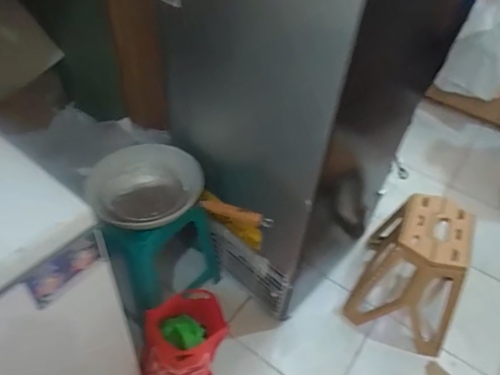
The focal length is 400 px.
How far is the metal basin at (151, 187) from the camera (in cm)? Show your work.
Edges: (84, 186), (204, 186)
Physical size ≈ 34.4 cm
Size in pixels = 204 - 84 = 120 px
Depth = focal length × physical size / size in pixels = 400 × 34.4 / 120 = 114.7 cm
